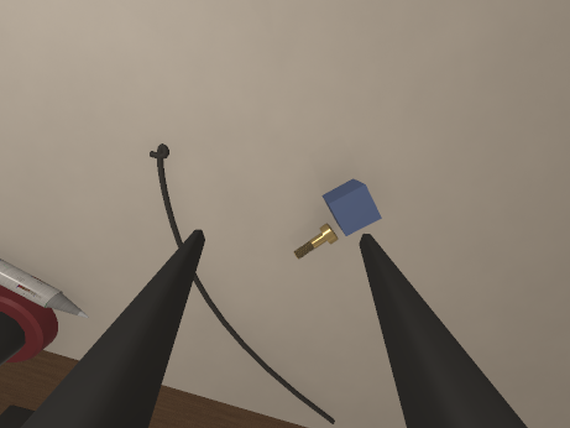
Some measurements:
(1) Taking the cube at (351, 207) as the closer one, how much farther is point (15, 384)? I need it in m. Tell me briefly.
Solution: 1.025 meters behind.
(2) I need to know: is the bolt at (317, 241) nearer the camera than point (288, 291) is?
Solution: Yes.
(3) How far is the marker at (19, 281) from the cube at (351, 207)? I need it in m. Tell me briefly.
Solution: Best guess: 0.336 meters.
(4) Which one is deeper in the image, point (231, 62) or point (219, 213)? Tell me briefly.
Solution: Point (219, 213) is deeper.
